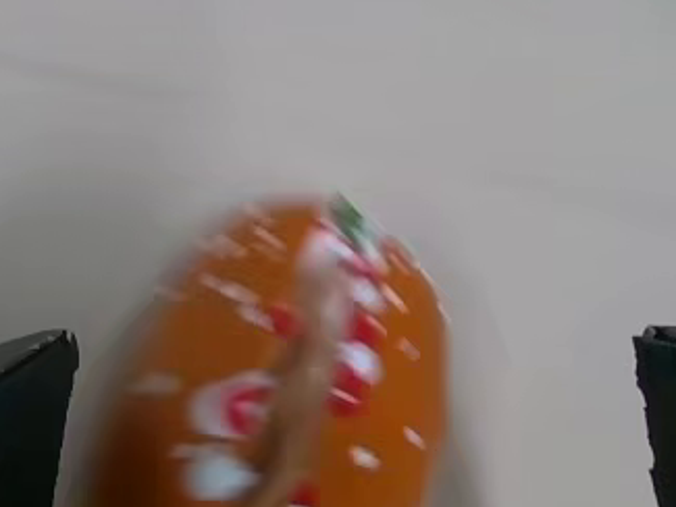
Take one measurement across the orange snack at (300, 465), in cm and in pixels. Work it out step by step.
Real size ≈ 4.6 cm
Opposite edges: (114, 403), (418, 504)
Apparent size = √((418 − 114)² + (504 − 403)²) = 320 px
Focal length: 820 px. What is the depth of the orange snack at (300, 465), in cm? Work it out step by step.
Depth = focal length × real size ÷ apparent size = 820 × 4.6 ÷ 320 = 11.8 cm
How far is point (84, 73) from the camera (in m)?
0.19
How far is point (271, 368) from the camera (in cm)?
11.5
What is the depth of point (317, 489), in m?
0.11
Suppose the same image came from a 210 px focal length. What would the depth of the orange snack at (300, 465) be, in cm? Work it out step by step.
Depth = focal length × real size ÷ apparent size = 210 × 4.6 ÷ 320 = 3.0 cm
